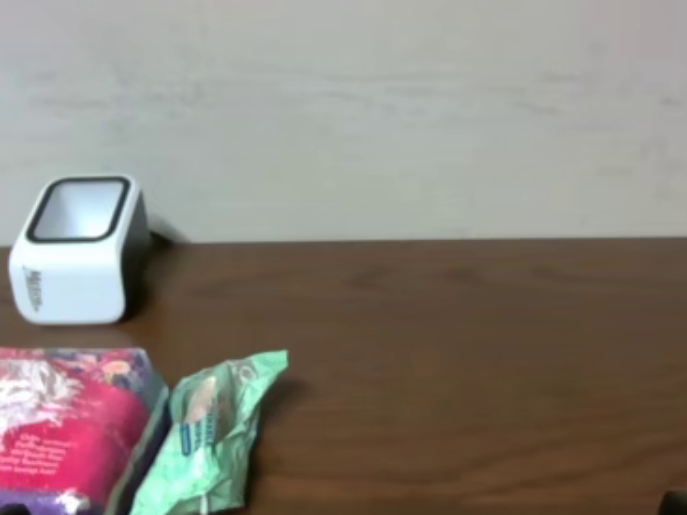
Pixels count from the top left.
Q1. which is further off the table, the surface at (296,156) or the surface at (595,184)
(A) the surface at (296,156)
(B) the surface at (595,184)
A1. (A) the surface at (296,156)

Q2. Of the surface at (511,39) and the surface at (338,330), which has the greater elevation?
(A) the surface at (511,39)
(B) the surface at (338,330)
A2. (A) the surface at (511,39)

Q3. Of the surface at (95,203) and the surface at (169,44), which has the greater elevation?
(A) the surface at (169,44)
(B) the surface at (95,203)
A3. (A) the surface at (169,44)

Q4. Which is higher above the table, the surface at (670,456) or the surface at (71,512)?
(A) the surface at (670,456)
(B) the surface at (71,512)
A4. (B) the surface at (71,512)

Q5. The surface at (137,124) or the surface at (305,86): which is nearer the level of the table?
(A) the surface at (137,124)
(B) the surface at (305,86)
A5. (A) the surface at (137,124)

